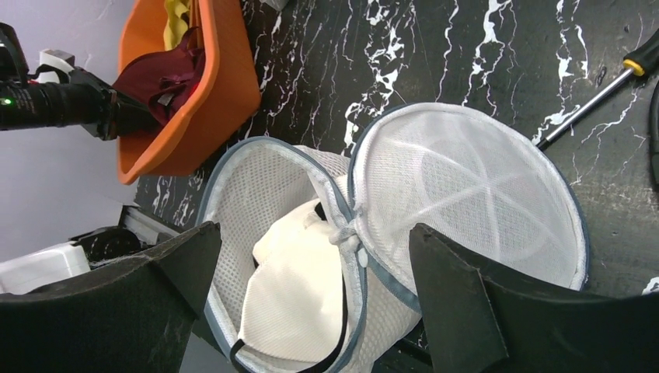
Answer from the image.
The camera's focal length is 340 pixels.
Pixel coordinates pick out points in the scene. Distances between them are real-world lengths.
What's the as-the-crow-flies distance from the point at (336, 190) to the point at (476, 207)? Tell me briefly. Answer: Roughly 8.2 centimeters in a straight line.
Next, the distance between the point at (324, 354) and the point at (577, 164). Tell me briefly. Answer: That's roughly 22.2 centimeters.
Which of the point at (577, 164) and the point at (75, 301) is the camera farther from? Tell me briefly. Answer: The point at (577, 164) is further.
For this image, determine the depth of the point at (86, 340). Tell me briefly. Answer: The point at (86, 340) sits about 6.6 centimeters away.
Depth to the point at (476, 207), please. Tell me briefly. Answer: It's roughly 19.2 centimeters from the lens.
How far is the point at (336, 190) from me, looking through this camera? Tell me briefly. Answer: That's 20.3 centimeters.
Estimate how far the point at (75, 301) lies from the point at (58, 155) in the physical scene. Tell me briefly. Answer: 76.9 centimeters
